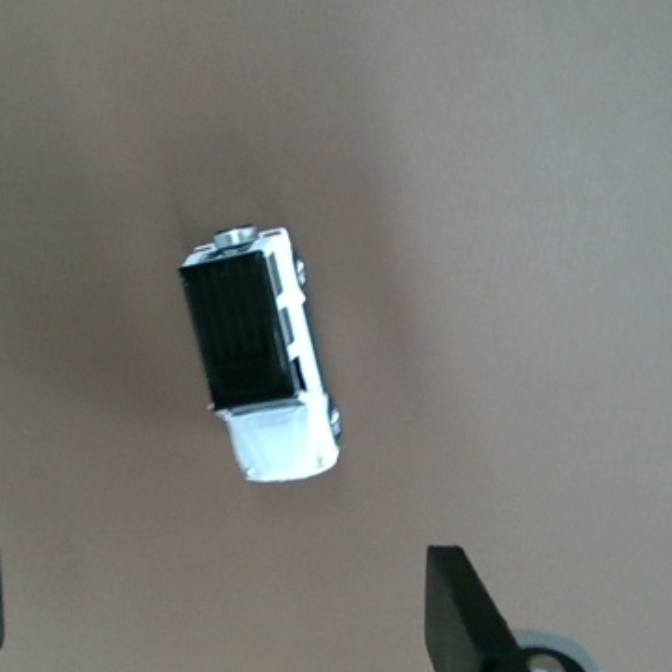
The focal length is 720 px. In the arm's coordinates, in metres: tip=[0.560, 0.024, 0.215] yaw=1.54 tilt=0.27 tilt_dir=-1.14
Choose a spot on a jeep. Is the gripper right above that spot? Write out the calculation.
Jeep: pixel (259, 375)
Where the gripper would land: (341, 323)
Error right in the picture ≈ -0.031 m
Error up in the picture ≈ -0.011 m
Picture right, in the arm's axes = (cos(yaw), sin(yaw)) = (cos(1.54), sin(1.54)) = (0.031, 1.000)
Picture up, in the arm's axes = (-sin(yaw), cos(yaw)) = (-1.000, 0.031)
Move = error right · picture right + error up · picture up = -0.031 · (0.031, 1.000) + (-0.011) · (-1.000, 0.031) = (0.010, -0.031) m
Goal = tip + move = (0.560, 0.024) + (0.010, -0.031) = (0.570, -0.007) m
Length of the move = √(0.010² + (-0.031)²) = 0.033 m
Lined up (within 0.02 m)? 0.033 ≥ 0.02, so no
